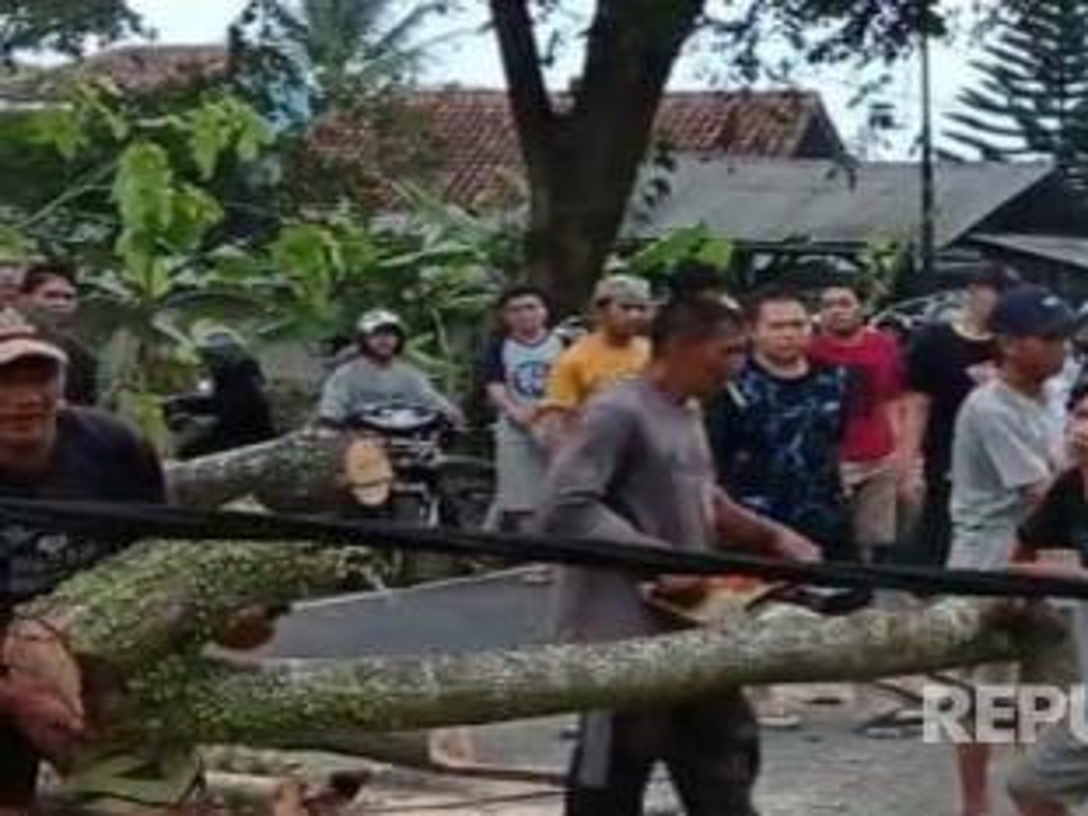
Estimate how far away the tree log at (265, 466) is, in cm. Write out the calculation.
Edge pixels: (164, 469), (392, 469)
True size ≈ 40.2 cm
Apparent size = 392 - 164 = 228 px
Focal length ≈ 3090 px
Depth = focal length × true size / apparent size = 3090 × 40.2 / 228 = 544.8 cm
